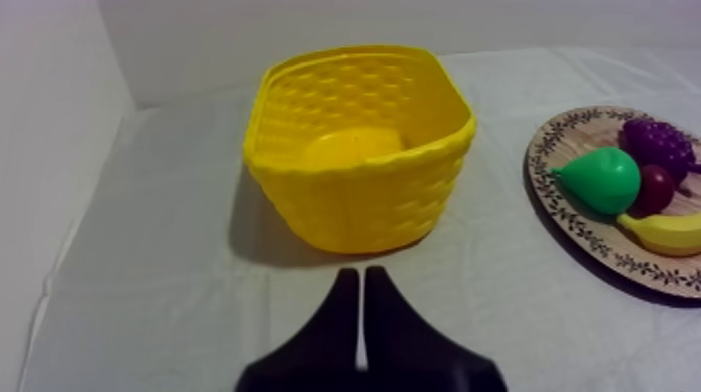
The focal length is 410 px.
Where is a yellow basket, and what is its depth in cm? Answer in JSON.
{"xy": [361, 130], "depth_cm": 50.8}
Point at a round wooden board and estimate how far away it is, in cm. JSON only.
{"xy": [582, 129], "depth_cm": 45.9}
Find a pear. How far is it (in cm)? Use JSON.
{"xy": [600, 176], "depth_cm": 33.2}
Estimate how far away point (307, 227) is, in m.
0.341
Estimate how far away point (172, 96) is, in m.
0.663
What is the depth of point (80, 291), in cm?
36.6
